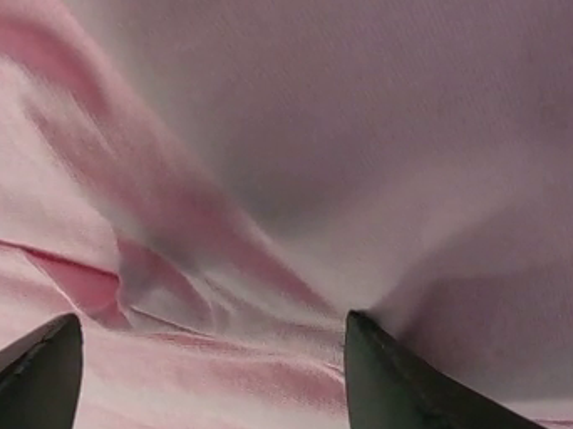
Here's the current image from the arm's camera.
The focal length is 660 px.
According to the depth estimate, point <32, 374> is 10.7 centimeters from the camera.
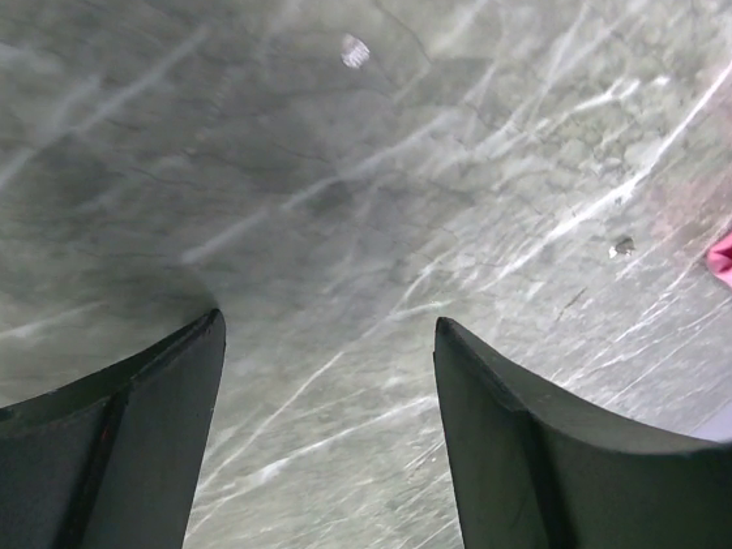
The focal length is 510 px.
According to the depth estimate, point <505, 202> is 17.8 centimeters from the camera.
